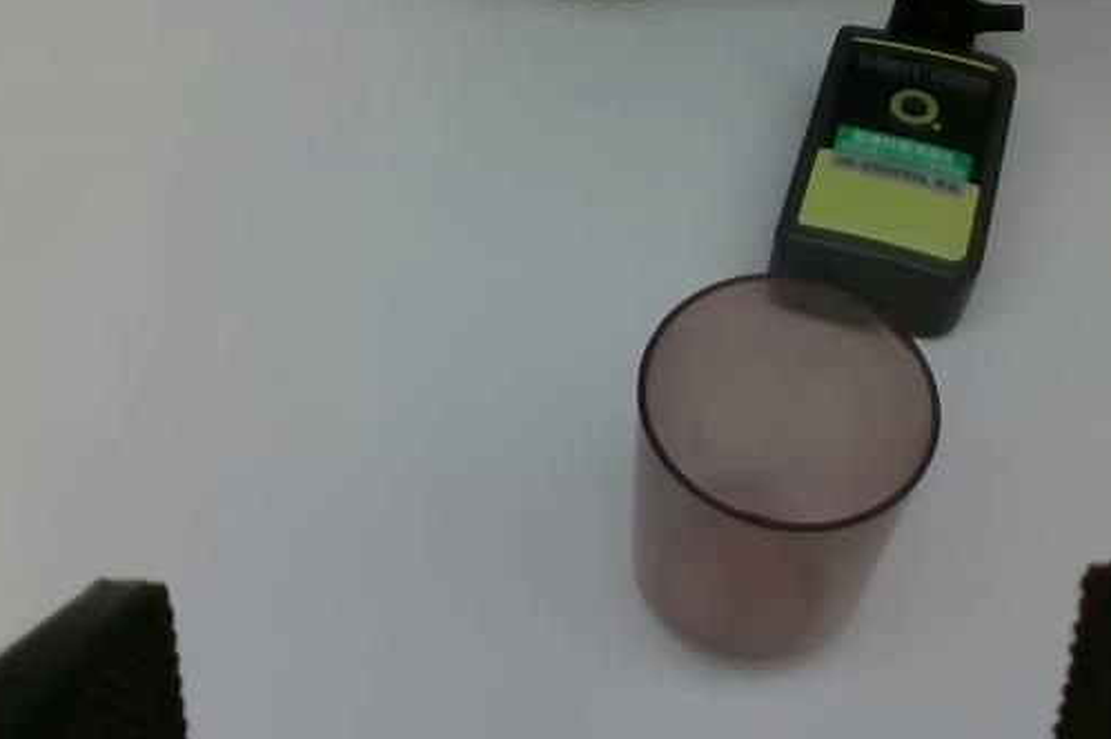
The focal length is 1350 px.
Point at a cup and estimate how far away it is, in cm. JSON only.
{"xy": [789, 410], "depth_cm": 36.2}
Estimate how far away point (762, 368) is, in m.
0.351
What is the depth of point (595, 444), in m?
0.418
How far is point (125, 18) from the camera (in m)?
0.522
